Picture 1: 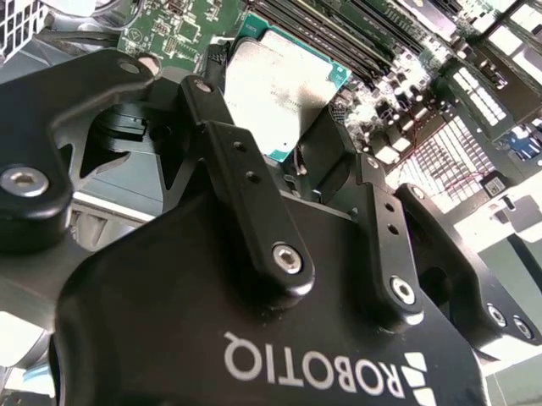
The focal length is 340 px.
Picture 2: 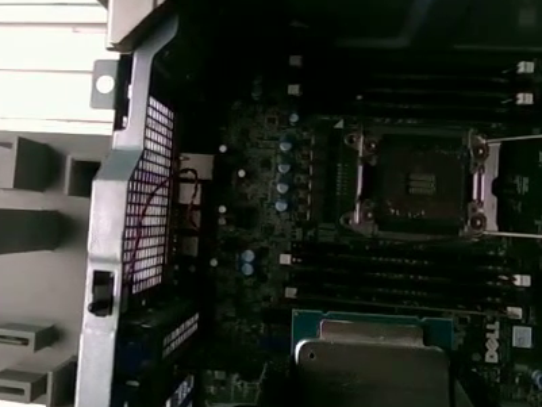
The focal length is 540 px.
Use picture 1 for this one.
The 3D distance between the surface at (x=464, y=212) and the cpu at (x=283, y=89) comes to 20.5cm.
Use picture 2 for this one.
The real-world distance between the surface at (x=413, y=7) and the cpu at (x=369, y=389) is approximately 21.3cm.
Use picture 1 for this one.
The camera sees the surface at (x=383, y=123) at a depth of 36.6cm.
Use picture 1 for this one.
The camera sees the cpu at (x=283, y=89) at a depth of 14.4cm.
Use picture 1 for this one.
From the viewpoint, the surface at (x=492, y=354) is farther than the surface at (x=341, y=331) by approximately 2.3cm.
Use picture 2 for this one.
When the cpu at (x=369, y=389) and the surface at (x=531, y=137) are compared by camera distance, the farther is the surface at (x=531, y=137).
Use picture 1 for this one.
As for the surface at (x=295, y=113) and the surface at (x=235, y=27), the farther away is the surface at (x=235, y=27).
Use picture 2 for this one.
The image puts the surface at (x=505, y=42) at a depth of 34.3cm.
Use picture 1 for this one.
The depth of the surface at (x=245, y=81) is 13.9cm.
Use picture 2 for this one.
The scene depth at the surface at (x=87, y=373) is 22.8cm.
